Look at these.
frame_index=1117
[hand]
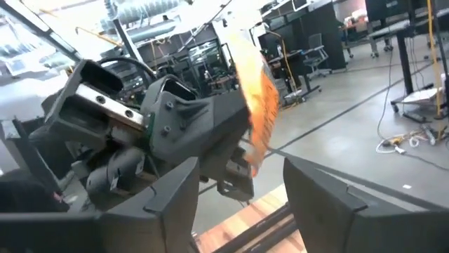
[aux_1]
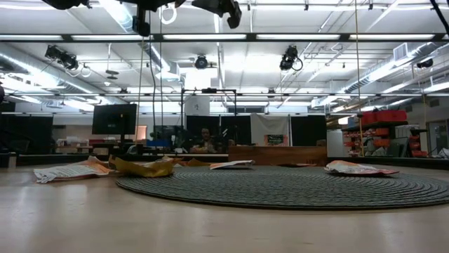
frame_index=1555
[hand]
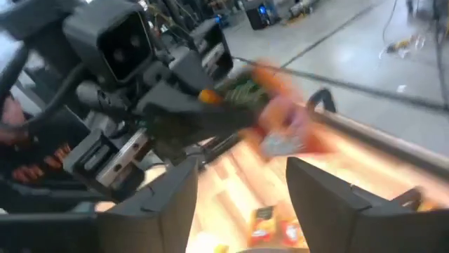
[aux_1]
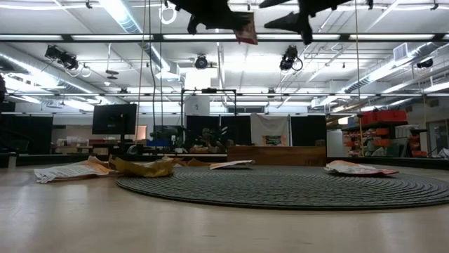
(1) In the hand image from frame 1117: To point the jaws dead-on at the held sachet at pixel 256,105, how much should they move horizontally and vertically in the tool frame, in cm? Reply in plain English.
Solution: 0.8 centimeters right and 2.3 centimeters up.
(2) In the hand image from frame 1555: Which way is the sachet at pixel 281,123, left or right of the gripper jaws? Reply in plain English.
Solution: The answer is right.
